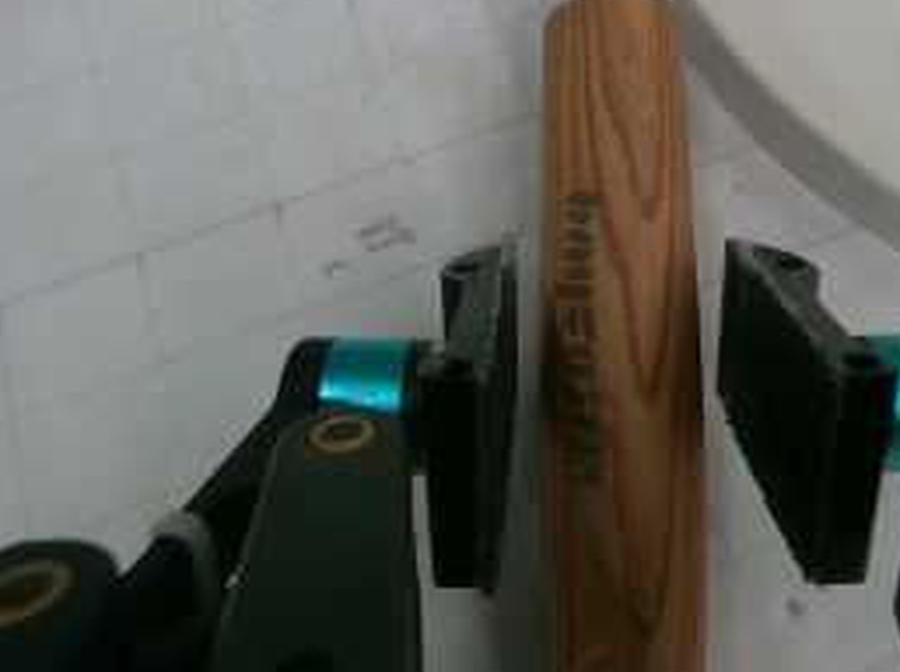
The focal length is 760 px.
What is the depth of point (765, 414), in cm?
7.9
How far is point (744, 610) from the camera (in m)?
0.106
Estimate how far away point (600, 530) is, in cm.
7.7
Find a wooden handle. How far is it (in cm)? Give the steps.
Position in the image: (621, 369)
Endpoints: (546, 347), (697, 343)
Size in the image = sqrt((697 - 546)^2 + (347 - 343)^2) = 151 px
Physical size: about 1.6 cm
Distance = focal length * physical size / size in the image = 760 * 1.6 / 151 = 8.1 cm
